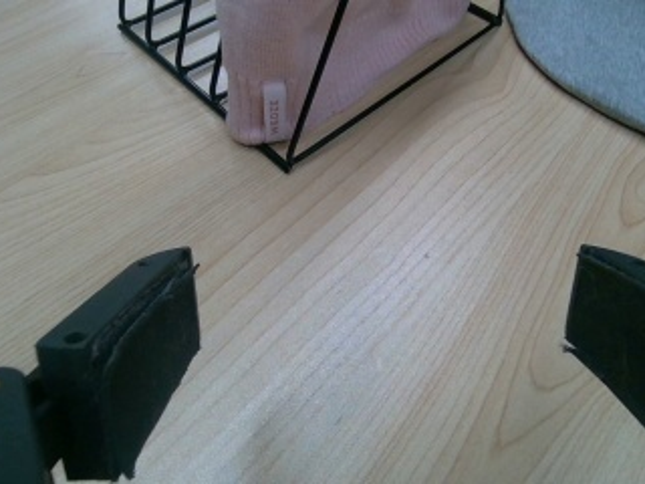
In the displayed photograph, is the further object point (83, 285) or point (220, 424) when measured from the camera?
point (83, 285)

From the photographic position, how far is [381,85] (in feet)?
0.837

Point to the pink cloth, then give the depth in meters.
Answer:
(275, 107), 0.203 meters

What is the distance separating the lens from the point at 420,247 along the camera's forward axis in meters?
0.198

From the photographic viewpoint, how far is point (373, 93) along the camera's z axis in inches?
9.88

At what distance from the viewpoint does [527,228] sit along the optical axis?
0.203 metres

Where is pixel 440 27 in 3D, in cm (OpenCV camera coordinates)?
(7.4, -13.4, 27.0)

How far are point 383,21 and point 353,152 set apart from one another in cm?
7.0

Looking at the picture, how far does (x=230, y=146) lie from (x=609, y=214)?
0.192 m

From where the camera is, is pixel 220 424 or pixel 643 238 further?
pixel 643 238

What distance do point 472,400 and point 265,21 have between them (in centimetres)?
16.4

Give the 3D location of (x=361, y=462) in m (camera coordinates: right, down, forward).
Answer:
(0.014, 0.077, 0.152)

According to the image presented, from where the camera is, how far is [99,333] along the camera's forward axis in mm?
65

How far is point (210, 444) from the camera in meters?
0.155

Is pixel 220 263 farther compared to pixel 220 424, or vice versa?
pixel 220 263

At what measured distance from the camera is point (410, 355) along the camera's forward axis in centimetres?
17.2

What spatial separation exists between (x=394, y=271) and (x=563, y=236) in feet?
0.274

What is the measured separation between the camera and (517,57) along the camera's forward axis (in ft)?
0.889
